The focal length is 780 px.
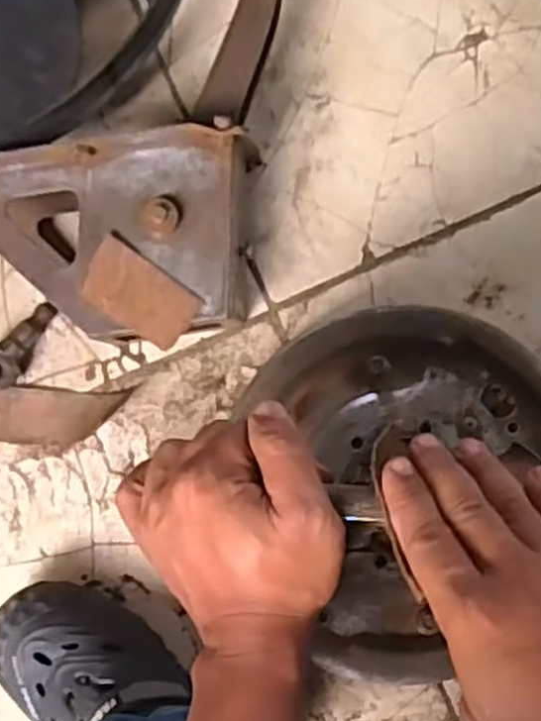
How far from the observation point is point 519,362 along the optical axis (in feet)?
2.00

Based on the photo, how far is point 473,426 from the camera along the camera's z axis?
616 mm

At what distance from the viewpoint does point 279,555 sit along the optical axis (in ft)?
1.03

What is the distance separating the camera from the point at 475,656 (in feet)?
0.83

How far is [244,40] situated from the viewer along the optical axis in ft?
2.20

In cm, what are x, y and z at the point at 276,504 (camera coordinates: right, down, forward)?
(0.3, 5.9, 31.7)

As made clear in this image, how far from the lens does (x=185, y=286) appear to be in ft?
2.14

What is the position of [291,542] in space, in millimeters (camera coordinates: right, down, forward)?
(9, 75, 314)

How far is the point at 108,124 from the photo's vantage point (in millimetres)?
746

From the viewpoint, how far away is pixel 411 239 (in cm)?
69.2

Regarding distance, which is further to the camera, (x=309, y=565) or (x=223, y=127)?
(x=223, y=127)

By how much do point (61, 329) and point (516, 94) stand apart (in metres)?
0.43

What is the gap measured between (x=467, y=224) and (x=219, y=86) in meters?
0.22

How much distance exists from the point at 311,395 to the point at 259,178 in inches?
7.51

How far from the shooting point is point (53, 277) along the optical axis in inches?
26.42

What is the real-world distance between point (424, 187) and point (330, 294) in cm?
12.0

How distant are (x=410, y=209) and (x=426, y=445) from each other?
394mm

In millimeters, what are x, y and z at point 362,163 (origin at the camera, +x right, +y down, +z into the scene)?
(83, -156, 711)

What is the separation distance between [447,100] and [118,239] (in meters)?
0.29
